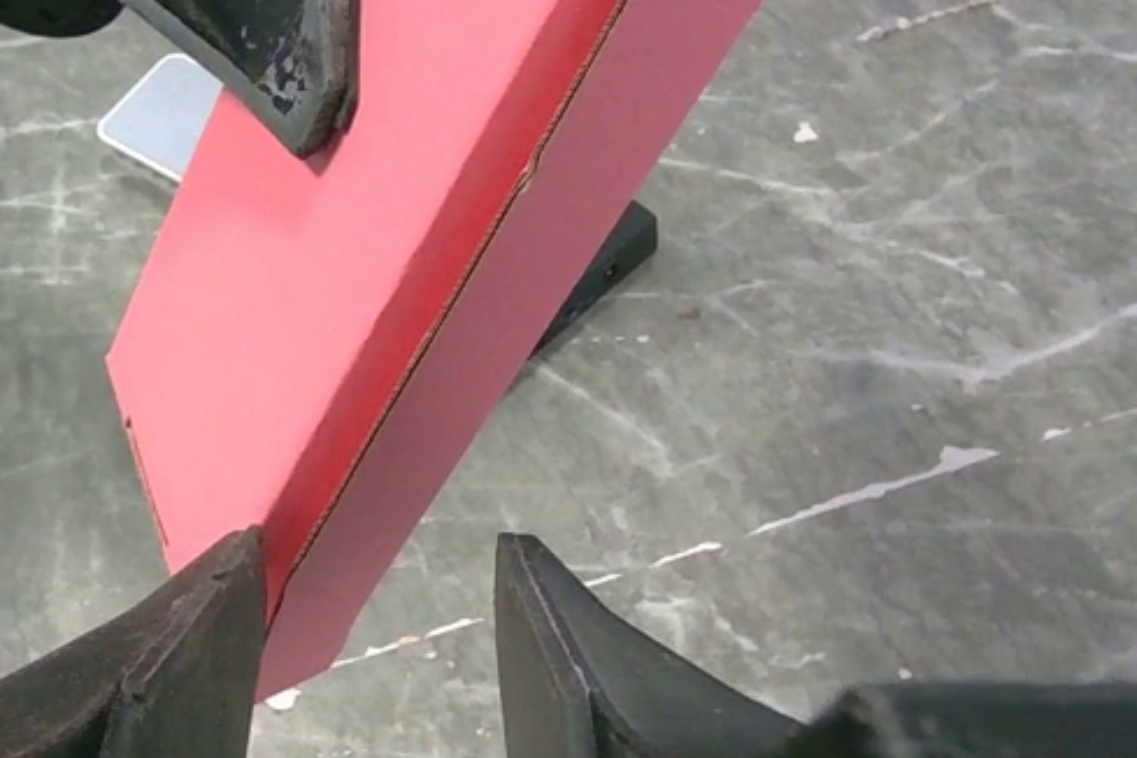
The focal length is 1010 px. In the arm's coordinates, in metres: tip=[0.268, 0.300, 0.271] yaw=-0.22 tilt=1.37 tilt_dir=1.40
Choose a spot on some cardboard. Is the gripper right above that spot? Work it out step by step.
Cardboard: at (363, 270)
Where the gripper would land: (395, 573)
Offset right in the image ≈ 0.005 m, after correcting for the viewing angle (in raw pixels, the point is left of the landing spot)
Offset up in the image ≈ 0.028 m
Image right, in the arm's axes = (cos(yaw), sin(yaw)) = (cos(-0.22), sin(-0.22)) = (0.976, -0.218)
Image up, in the arm's axes = (-sin(yaw), cos(yaw)) = (0.218, 0.976)
Move = offset right * image right + offset up * image up = 0.005 * (0.976, -0.218) + 0.028 * (0.218, 0.976) = (0.011, 0.026) m
Target = tip + move = (0.268, 0.300) + (0.011, 0.026) = (0.279, 0.326) m
Distance to move = sqrt(0.011^2 + 0.026^2) = 0.028 m
Lined up (within 0.02 m)? 0.028 >= 0.02, so no
